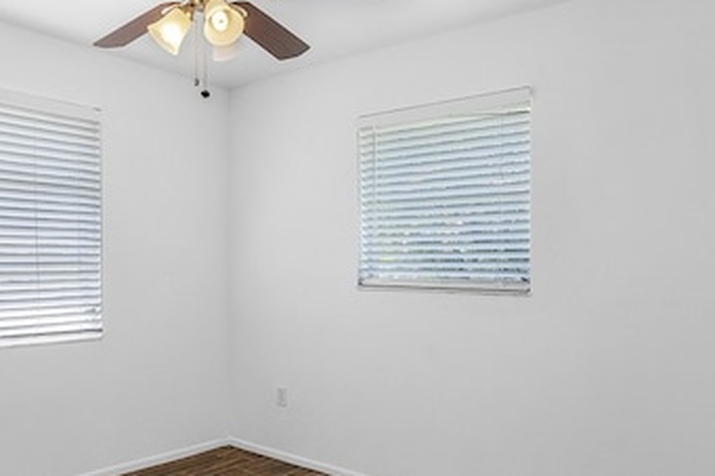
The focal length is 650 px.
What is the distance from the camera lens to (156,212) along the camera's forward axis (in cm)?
410

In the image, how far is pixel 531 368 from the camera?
11.2ft

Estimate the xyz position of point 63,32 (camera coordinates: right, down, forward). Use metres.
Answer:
(-1.62, -1.14, 3.37)

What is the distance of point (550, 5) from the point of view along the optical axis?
132 inches

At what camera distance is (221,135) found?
4.59 m

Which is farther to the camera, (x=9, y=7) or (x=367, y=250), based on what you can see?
(x=367, y=250)

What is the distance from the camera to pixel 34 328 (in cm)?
339

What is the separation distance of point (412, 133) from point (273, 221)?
115 centimetres

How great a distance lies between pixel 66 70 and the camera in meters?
3.53

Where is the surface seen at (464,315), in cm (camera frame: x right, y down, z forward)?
(54, 41, 360)

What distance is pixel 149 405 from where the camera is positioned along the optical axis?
158 inches

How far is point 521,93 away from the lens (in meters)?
3.44

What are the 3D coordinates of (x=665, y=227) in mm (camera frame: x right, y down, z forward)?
(1293, -47, 3068)

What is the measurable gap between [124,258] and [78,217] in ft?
1.33

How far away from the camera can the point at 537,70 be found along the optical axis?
11.2 feet

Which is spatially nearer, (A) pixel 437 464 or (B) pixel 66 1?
(B) pixel 66 1

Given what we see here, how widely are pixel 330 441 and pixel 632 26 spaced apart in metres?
2.78

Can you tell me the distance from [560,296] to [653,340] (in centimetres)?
42

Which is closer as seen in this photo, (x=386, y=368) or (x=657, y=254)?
(x=657, y=254)

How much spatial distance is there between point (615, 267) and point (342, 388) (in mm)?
1710

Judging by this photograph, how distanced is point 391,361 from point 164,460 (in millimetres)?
1618
